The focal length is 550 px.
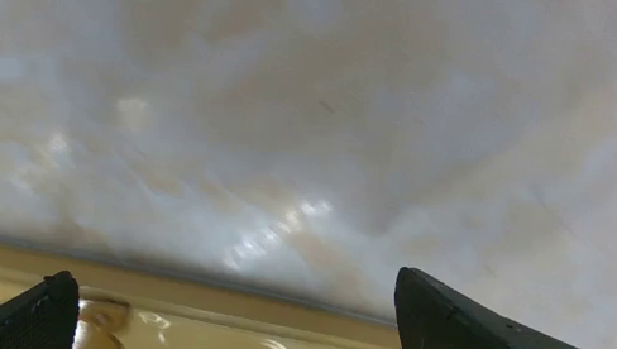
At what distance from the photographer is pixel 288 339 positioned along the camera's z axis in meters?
0.16

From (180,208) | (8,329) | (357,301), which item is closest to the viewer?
(8,329)

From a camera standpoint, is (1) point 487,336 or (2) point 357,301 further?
(2) point 357,301

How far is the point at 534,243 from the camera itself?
0.17 metres

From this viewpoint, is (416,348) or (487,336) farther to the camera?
(416,348)

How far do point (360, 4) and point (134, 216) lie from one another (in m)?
0.08

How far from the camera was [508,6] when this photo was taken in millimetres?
143

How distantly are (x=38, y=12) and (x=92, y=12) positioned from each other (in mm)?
13

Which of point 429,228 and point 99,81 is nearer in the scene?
point 99,81

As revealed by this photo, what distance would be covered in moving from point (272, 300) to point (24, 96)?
9.2cm

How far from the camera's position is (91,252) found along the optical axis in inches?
6.11

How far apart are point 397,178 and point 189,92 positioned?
0.06 meters

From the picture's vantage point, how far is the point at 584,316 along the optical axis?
0.629ft

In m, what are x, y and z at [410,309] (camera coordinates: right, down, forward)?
(0.025, 0.033, 0.138)

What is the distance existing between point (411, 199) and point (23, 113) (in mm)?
109

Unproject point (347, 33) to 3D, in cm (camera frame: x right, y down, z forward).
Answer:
(0.9, -3.4, 13.9)

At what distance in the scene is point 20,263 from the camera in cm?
14.4

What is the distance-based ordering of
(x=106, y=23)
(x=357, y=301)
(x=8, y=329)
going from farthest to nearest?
(x=357, y=301), (x=106, y=23), (x=8, y=329)

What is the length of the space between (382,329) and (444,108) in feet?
0.24

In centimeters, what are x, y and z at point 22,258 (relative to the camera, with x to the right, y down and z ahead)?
(-8.2, 2.4, 14.6)

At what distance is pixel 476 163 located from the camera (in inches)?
6.32

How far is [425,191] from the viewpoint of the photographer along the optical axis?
0.16 meters

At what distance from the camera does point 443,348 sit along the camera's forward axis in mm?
116
